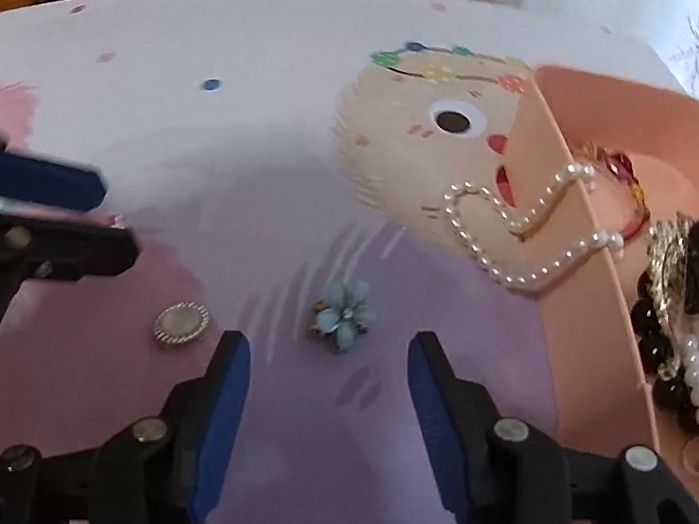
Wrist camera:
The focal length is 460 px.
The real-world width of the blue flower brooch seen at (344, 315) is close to 0.019 m.
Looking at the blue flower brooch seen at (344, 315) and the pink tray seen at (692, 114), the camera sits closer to the blue flower brooch.
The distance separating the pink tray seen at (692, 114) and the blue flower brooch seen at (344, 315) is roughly 0.205 m.
